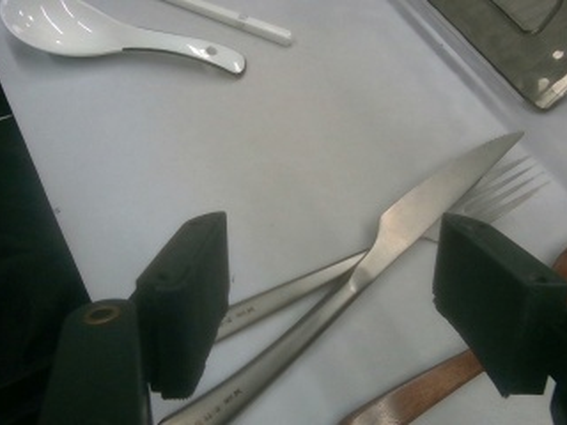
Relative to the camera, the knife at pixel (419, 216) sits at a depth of 7.4 inches.
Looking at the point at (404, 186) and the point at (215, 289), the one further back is the point at (404, 186).
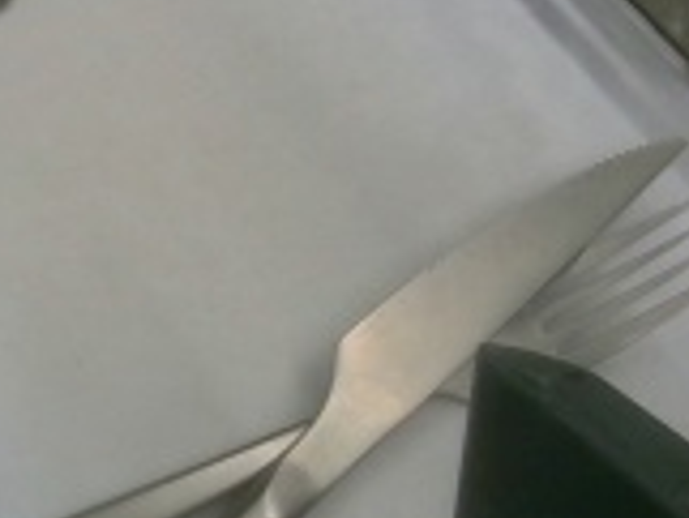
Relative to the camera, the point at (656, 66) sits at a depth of 10.4 inches.
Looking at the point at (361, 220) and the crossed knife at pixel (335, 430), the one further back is the point at (361, 220).
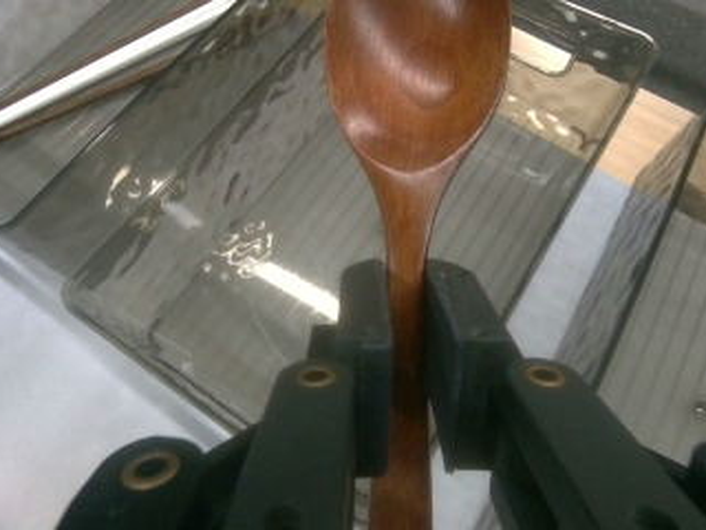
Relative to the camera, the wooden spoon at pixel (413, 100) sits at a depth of 3.6 inches.
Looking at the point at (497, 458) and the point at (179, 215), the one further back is the point at (179, 215).
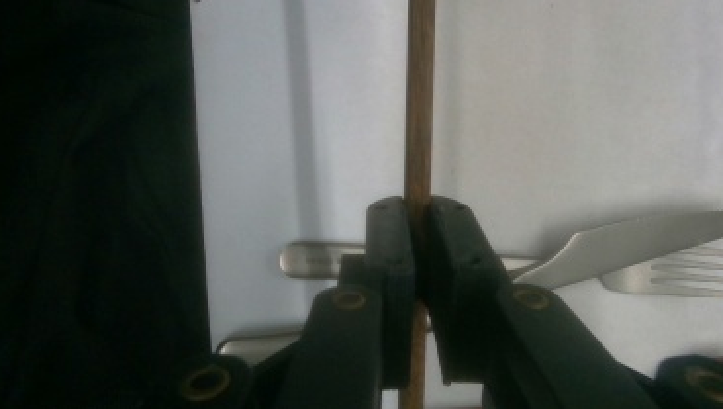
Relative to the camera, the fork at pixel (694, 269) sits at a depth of 7.5 inches.
